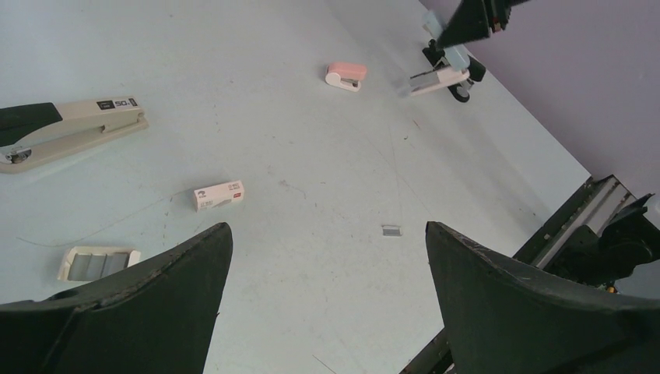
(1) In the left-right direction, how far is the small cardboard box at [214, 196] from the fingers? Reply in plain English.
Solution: Estimate: 13.0 centimetres left.
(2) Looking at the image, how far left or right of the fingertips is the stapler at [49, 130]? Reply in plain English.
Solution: Just about 28.6 centimetres left.
